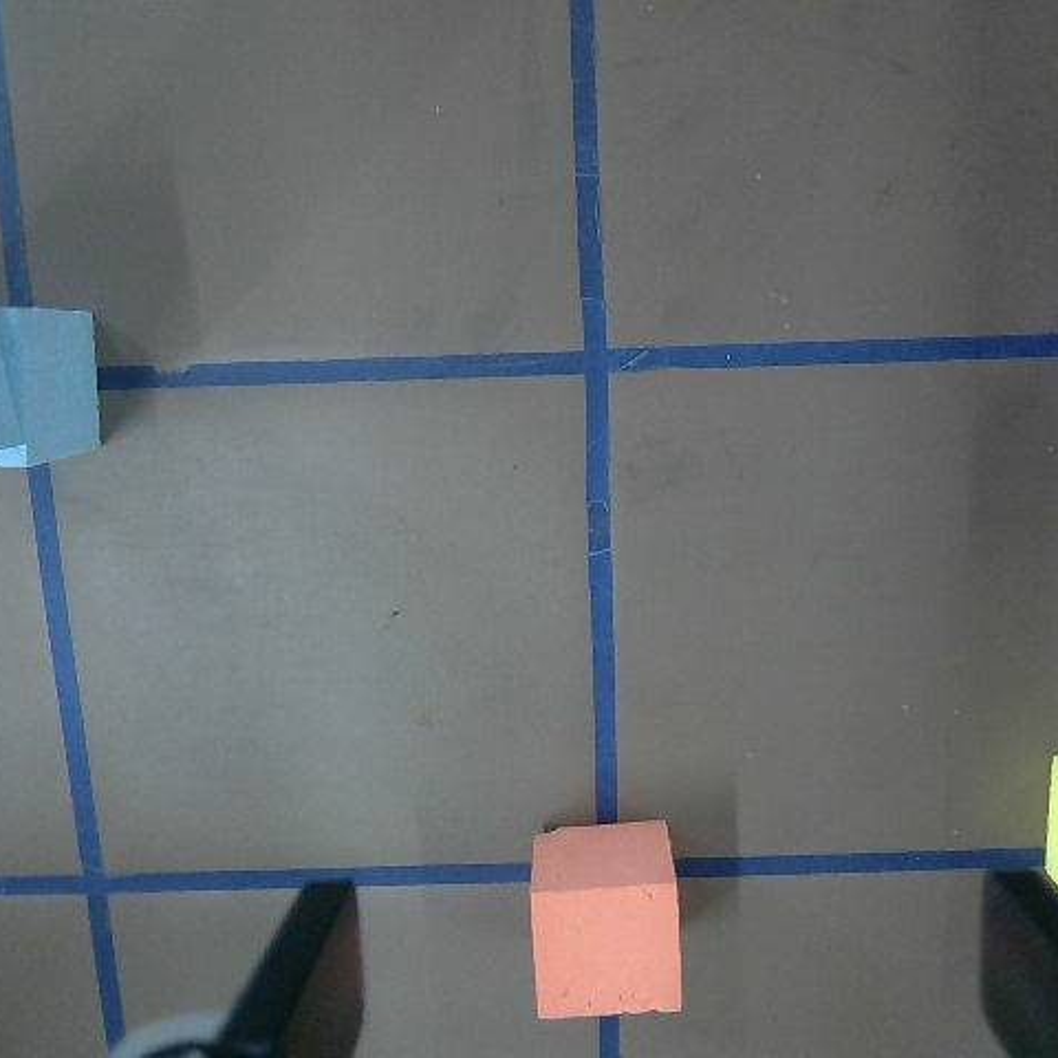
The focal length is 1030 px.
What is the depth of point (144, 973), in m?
0.497
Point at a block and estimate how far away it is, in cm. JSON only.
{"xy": [607, 926], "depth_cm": 42.6}
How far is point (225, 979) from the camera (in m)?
0.497
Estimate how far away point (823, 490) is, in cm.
45.1
